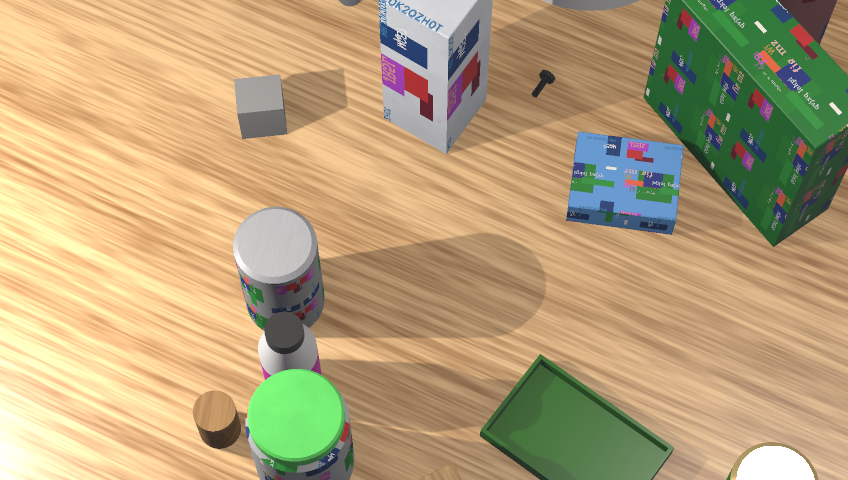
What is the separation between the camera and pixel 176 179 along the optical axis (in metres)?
1.569

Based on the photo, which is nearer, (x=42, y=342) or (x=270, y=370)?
(x=270, y=370)

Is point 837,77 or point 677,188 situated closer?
point 837,77

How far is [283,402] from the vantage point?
1358mm

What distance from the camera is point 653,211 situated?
4.995ft

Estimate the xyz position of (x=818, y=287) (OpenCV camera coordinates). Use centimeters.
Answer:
(33.3, 4.0, 152.7)

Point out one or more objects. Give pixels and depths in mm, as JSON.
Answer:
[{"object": "tray", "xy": [571, 431], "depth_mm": 1472}, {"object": "can", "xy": [279, 265], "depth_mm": 1403}]

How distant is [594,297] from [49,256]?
46.5 centimetres

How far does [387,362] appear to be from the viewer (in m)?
1.500

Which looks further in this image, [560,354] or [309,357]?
[560,354]

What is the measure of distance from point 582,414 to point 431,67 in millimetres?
309

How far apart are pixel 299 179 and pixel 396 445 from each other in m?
0.256

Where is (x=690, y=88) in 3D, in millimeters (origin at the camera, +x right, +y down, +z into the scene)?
(222, -126, 1504)

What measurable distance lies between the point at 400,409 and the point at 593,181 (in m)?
0.255

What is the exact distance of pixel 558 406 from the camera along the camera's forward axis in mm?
1481

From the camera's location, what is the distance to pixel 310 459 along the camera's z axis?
1.343 metres

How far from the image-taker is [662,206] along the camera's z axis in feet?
5.001

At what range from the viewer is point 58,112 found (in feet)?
5.237
